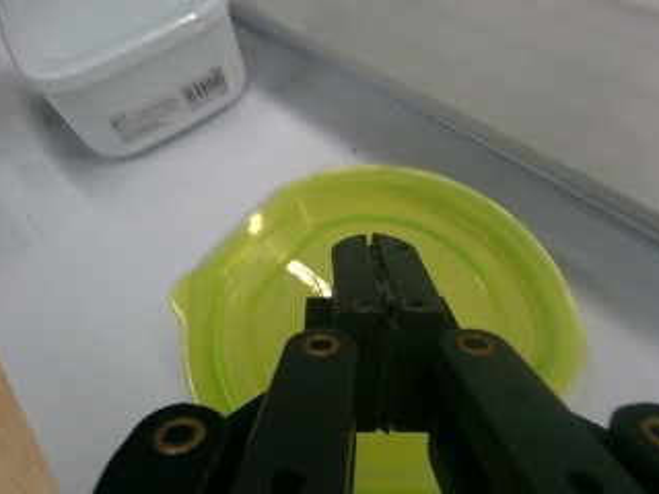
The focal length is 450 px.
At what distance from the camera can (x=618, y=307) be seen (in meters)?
0.18

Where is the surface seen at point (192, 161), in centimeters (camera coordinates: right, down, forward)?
(-7.8, -4.9, 25.5)

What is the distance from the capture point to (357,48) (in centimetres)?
26.6

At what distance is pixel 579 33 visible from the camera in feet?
0.80

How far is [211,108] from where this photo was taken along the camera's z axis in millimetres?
260

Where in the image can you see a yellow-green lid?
(484, 280)

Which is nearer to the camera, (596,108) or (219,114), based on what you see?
(596,108)

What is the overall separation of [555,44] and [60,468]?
31.1cm

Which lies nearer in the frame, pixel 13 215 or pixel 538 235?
pixel 538 235

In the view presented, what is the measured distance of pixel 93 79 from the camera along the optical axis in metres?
0.21

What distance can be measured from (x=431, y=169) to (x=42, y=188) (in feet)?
0.73

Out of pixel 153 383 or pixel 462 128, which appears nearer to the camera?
pixel 153 383

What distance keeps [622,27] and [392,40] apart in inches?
4.93

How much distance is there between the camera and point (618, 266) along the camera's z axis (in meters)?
0.18

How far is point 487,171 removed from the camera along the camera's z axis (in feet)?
0.72

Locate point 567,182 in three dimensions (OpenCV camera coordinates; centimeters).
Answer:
(10.9, -3.0, 20.3)

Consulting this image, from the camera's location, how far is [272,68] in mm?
290

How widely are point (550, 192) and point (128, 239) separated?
0.690 feet
